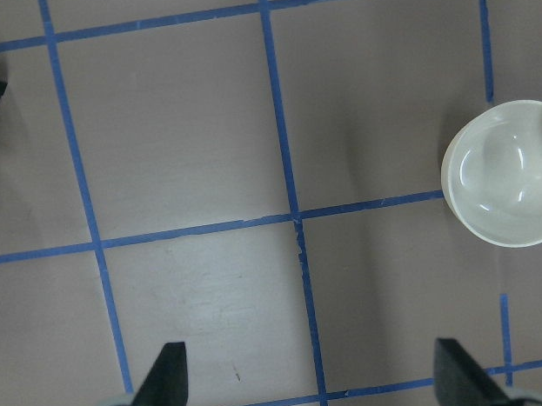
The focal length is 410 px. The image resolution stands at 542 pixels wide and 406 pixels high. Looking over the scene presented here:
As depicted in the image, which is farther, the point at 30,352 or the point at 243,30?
the point at 30,352

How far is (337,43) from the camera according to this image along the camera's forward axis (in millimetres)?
446

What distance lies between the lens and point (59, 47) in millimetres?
447

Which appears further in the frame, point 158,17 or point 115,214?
point 115,214

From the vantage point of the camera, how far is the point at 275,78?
17.88 inches

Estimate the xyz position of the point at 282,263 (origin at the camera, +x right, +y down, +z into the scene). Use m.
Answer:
(0.014, 0.074, 0.498)

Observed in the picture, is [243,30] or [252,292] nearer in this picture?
[243,30]

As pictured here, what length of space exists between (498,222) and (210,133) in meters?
0.358

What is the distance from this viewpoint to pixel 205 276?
0.501 meters

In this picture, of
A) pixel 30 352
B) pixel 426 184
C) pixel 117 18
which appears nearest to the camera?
pixel 117 18

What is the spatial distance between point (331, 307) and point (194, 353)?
183mm

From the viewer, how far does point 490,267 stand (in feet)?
1.641

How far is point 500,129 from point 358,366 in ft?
1.115

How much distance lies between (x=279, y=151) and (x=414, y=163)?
0.159m

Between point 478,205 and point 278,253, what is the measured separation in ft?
0.811

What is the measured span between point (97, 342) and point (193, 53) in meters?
0.372

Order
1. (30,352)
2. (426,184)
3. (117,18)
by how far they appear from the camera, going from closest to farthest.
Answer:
(117,18) → (426,184) → (30,352)

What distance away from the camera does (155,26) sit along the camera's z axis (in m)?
0.444

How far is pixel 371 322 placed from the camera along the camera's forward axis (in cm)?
51.3

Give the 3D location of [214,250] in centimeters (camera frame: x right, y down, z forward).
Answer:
(-6.8, 5.8, 49.4)

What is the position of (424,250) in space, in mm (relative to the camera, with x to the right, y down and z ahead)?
(188, 59, 496)

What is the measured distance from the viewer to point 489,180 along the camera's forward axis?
47.8 cm

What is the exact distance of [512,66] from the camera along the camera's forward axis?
0.452 metres
